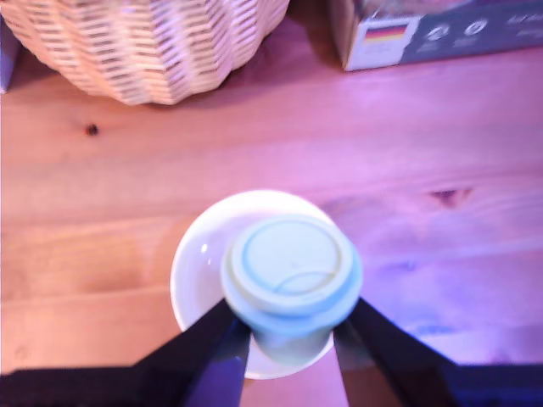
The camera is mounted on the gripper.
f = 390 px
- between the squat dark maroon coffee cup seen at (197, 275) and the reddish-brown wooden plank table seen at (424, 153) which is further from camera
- The reddish-brown wooden plank table
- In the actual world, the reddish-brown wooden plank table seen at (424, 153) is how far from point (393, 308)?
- 11.1 centimeters
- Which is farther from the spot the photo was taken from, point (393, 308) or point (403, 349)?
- Point (393, 308)
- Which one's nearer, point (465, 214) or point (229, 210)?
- Point (229, 210)
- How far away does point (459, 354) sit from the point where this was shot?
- 24.0 centimeters
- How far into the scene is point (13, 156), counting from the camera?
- 27.3 centimeters
